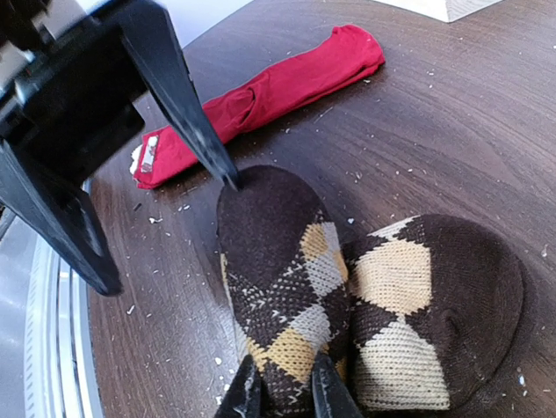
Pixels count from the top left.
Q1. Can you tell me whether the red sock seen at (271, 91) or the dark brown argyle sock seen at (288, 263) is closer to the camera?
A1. The dark brown argyle sock

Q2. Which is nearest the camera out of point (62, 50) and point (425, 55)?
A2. Point (62, 50)

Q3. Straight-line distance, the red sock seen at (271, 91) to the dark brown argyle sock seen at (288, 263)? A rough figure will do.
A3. 176mm

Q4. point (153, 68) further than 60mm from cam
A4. Yes

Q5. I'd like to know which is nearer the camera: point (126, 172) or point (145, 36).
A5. Point (145, 36)

